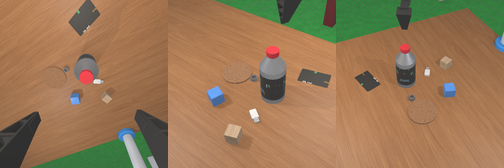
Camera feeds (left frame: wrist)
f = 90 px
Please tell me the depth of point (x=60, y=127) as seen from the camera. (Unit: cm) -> 47.8
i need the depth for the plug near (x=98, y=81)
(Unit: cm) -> 35.3
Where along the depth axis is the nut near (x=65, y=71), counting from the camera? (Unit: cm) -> 34.1
